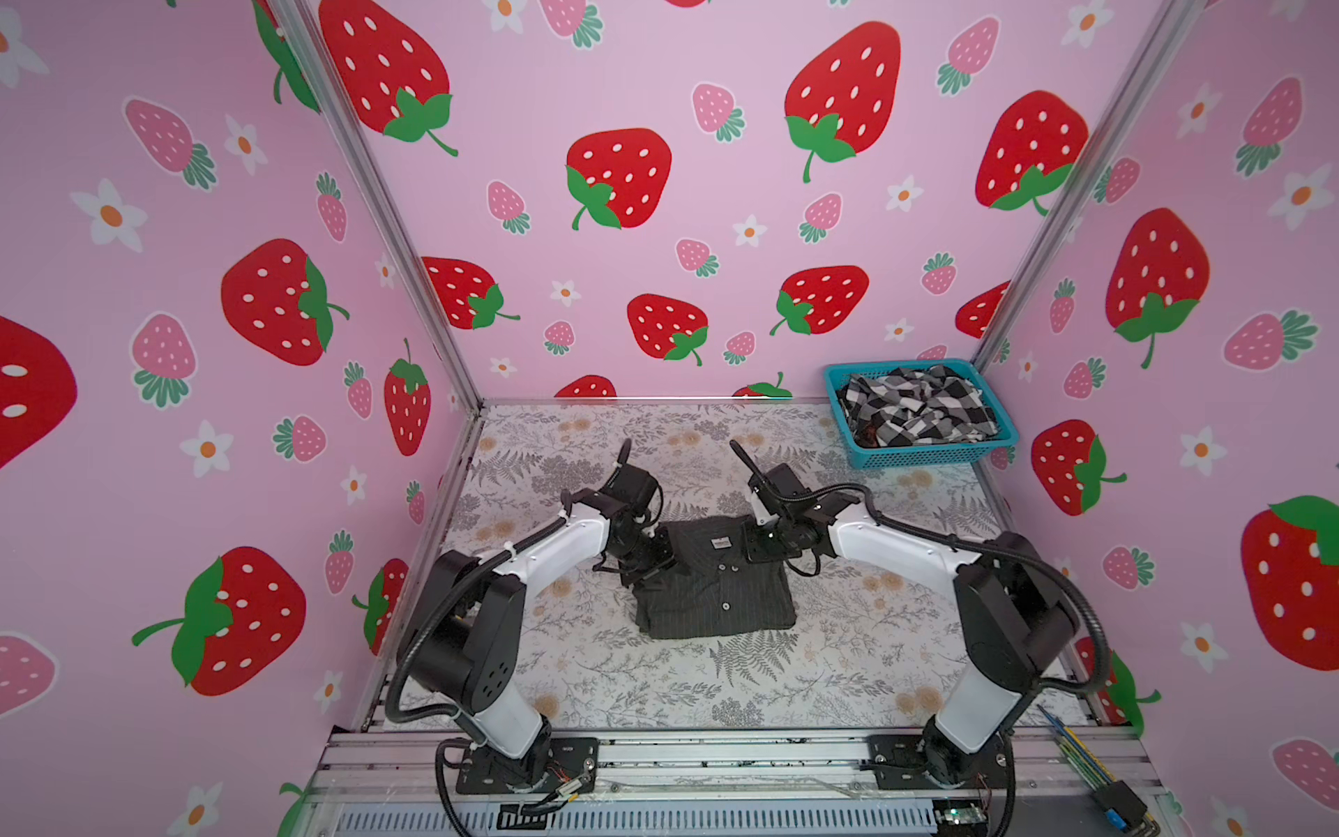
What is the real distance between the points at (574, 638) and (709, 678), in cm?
24.0
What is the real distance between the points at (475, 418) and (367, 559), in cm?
48.7
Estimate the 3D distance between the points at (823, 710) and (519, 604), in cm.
56.6
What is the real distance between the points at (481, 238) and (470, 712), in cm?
82.3
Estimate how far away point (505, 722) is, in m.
0.579
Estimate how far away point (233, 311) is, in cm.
60.7
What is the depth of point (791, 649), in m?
0.865
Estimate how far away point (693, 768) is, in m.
0.764
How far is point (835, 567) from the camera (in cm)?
95.4
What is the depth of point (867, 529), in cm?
60.7
